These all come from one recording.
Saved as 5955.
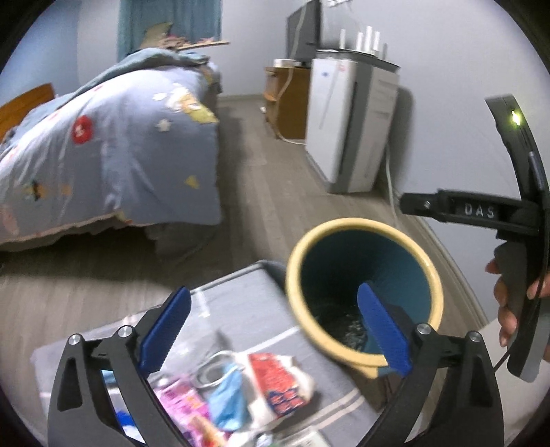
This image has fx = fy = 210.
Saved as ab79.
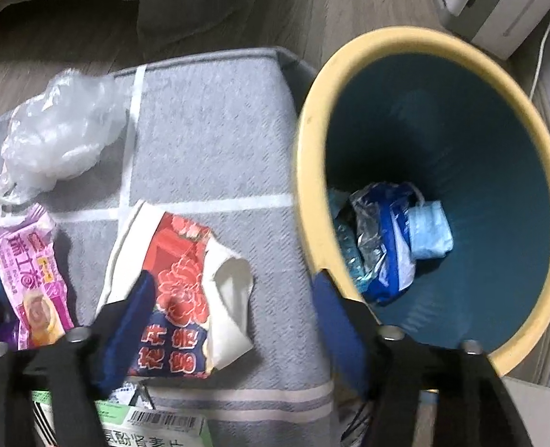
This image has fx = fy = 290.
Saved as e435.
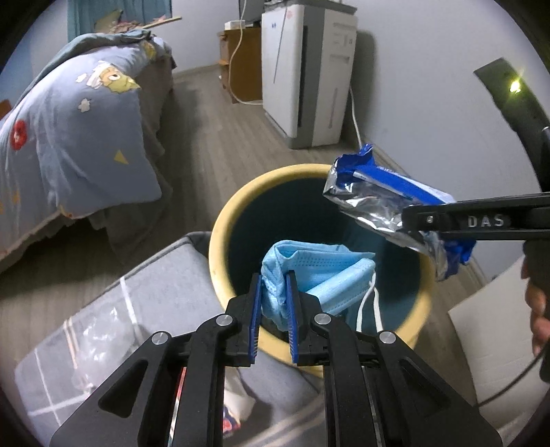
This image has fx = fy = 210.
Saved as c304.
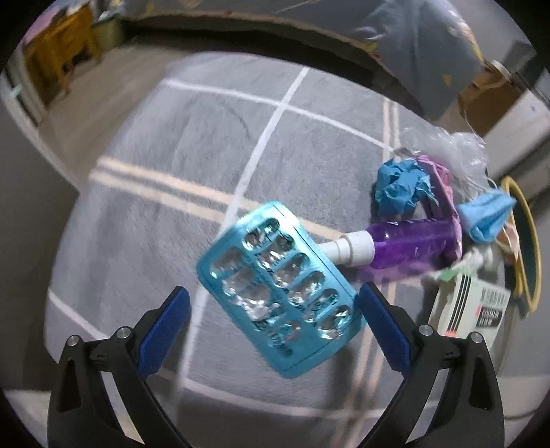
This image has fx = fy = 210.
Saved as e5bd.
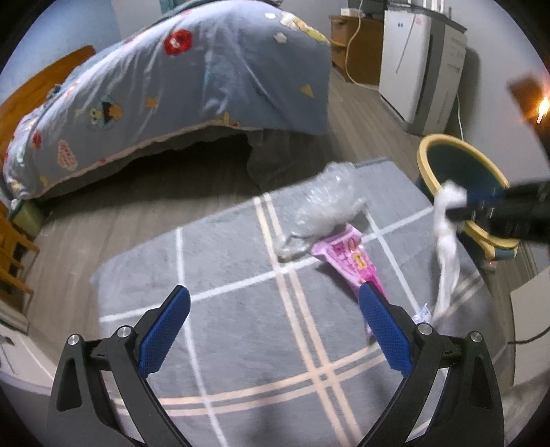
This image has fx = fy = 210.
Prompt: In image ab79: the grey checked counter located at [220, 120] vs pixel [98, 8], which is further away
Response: pixel [98, 8]

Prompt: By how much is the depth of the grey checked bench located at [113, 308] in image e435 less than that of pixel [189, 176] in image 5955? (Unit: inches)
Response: 9.0

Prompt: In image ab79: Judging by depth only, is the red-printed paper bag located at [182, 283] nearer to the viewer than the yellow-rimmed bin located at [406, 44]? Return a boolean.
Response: True

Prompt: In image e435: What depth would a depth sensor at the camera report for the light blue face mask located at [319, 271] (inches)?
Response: 5.0

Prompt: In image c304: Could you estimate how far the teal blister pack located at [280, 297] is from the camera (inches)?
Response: 4.5

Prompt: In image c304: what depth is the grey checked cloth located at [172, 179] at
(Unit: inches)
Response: 5.7

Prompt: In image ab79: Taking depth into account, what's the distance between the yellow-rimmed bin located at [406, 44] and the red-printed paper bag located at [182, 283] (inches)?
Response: 8.7

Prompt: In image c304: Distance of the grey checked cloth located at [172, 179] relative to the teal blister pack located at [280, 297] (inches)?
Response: 4.5

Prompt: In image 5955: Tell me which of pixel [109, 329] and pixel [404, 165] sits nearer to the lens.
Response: pixel [109, 329]

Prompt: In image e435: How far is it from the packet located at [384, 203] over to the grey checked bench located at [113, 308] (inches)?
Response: 12.3

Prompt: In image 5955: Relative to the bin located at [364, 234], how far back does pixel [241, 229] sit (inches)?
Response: 13.6

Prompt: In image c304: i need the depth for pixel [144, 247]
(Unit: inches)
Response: 4.9

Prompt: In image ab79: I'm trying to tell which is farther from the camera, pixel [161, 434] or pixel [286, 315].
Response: pixel [286, 315]

